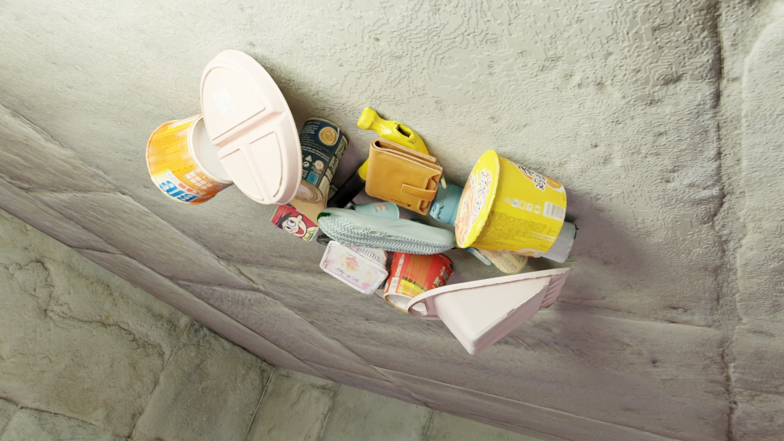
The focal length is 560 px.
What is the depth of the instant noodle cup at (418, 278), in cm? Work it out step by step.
Edges: (385, 283), (447, 283)
Physical span ≈ 12.8 cm
Span in pixels = 447 − 385 = 62 px
Distance from the camera = focal length × physical span / span in pixels = 560 × 12.8 / 62 = 115.6 cm
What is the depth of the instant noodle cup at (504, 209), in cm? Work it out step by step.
Edges: (459, 203), (567, 203)
Physical span ≈ 14.7 cm
Span in pixels = 567 − 459 = 108 px
Distance from the camera = focal length × physical span / span in pixels = 560 × 14.7 / 108 = 76.2 cm
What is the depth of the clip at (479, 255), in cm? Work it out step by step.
Edges: (468, 247), (491, 264)
Physical span ≈ 5.3 cm
Span in pixels = √((491 − 468)² + (264 − 247)²) = 29 px
Distance from the camera = focal length × physical span / span in pixels = 560 × 5.3 / 29 = 102.3 cm
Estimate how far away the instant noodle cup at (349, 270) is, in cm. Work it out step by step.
Edges: (324, 251), (387, 276)
Physical span ≈ 14.5 cm
Span in pixels = √((387 − 324)² + (276 − 251)²) = 68 px
Distance from the camera = focal length × physical span / span in pixels = 560 × 14.5 / 68 = 119.4 cm
